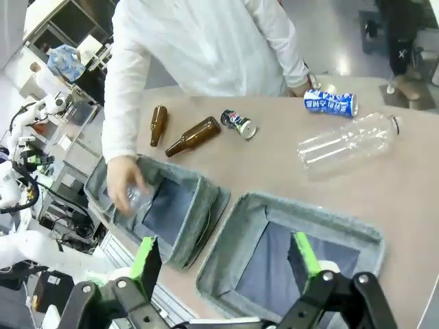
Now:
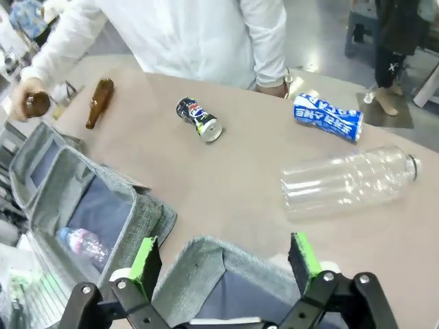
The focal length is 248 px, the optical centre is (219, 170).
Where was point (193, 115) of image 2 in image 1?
[233, 121]
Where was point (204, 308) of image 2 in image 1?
[254, 255]
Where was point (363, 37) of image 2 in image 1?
[377, 31]
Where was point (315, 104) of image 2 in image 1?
[319, 95]
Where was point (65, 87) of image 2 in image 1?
hidden
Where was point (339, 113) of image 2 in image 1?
[336, 98]
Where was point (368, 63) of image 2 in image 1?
[384, 55]
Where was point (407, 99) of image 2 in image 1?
[426, 81]
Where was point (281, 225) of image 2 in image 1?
[304, 185]
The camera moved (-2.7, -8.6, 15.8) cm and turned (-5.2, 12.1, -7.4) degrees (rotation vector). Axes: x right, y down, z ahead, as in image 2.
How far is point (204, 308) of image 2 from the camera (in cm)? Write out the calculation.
Same point in image 1: (254, 255)
Lens distortion: too large to triangulate
Depth ≈ 33.9 cm
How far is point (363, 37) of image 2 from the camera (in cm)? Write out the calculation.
Same point in image 1: (377, 31)
Lens distortion: too large to triangulate
Depth ≈ 160.8 cm
